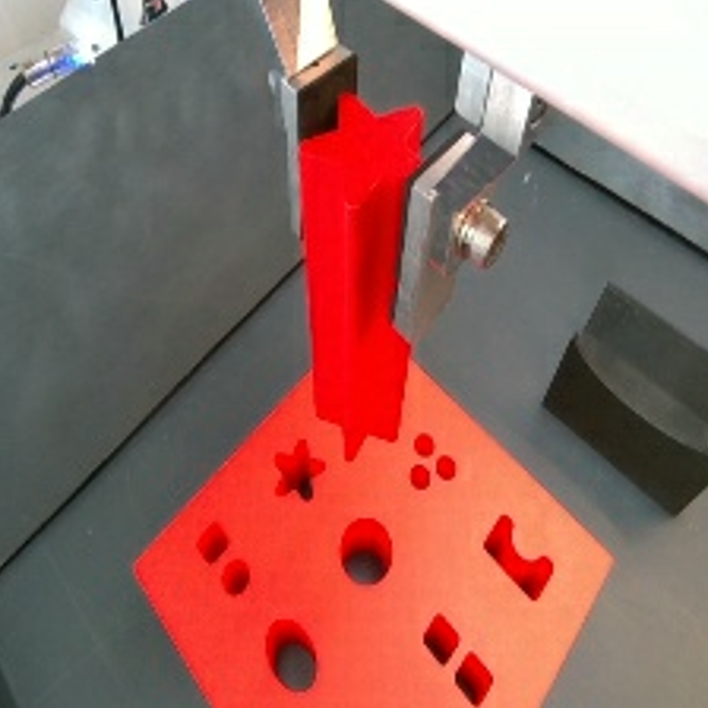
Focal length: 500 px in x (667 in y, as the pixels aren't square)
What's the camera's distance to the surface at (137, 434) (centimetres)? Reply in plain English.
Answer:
That's 42.8 cm.
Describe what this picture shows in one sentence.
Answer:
A metal gripper holds a red star-shaped prism above a red board with variously shaped holes, with a dark curved block off to the side on a grey surface.
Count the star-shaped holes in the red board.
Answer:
One
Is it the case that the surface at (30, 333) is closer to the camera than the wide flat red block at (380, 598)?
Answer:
nope
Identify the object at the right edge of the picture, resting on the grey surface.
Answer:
It is a dark block with a concave curved face.
